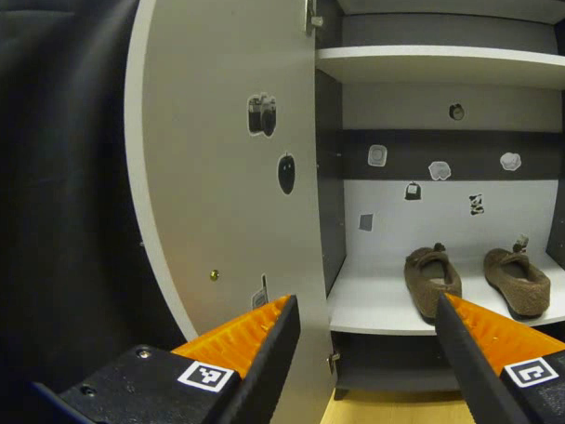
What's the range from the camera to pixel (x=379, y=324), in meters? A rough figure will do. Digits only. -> 0.42
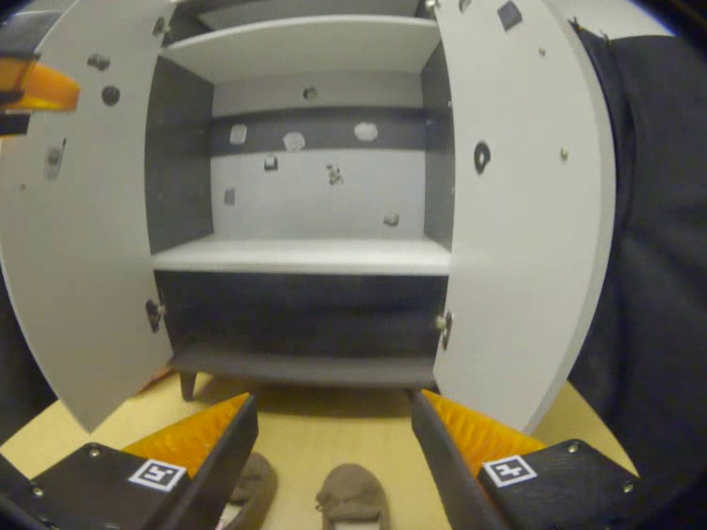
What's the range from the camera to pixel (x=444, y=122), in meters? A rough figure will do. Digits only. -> 0.45
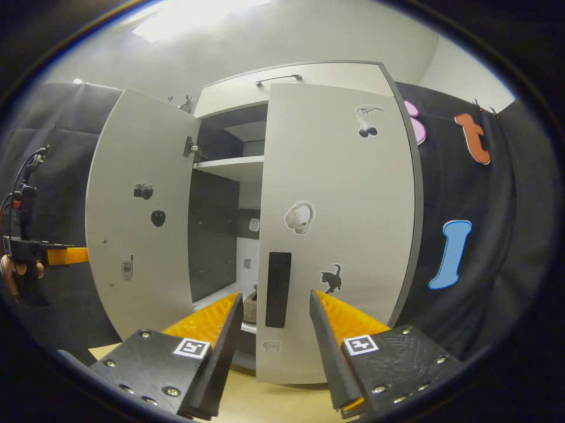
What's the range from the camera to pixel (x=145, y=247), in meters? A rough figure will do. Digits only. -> 0.31
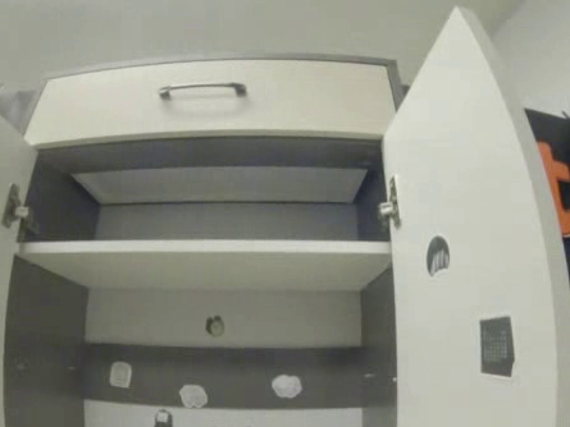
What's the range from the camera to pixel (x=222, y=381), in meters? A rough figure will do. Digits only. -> 0.63
